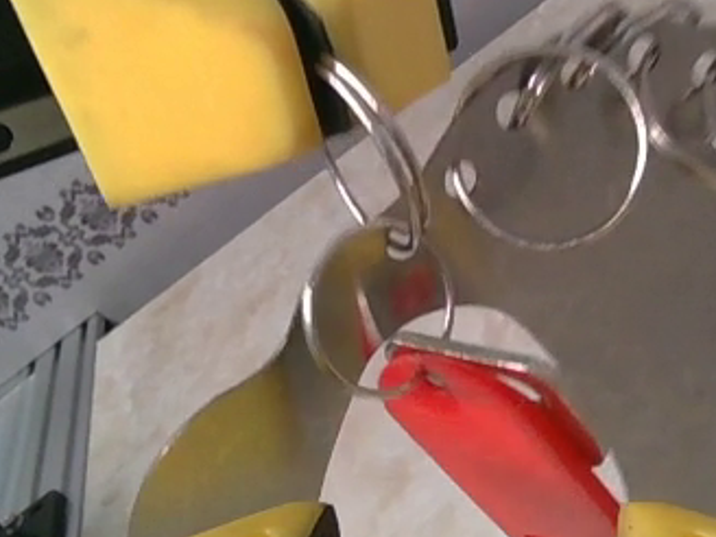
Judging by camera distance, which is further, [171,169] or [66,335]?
[66,335]

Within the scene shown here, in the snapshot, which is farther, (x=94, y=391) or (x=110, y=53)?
(x=94, y=391)

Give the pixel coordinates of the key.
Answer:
(505,452)

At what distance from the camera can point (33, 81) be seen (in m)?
0.162

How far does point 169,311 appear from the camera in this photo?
2.358 ft

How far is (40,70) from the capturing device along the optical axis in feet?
0.531

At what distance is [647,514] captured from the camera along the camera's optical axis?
0.084 meters

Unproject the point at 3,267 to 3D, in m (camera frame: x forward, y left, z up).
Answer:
(0.766, 0.295, 0.002)

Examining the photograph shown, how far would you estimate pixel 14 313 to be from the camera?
2.587ft

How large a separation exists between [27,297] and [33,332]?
0.116ft

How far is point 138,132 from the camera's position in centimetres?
10.0

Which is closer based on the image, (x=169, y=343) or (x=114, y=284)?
(x=169, y=343)

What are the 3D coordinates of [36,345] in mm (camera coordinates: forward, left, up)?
(806, 282, -67)

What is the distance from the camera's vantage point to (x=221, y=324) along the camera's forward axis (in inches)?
25.59

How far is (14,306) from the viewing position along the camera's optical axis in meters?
0.786

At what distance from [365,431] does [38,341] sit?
0.442 metres

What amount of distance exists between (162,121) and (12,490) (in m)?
0.641

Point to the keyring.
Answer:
(712, 321)
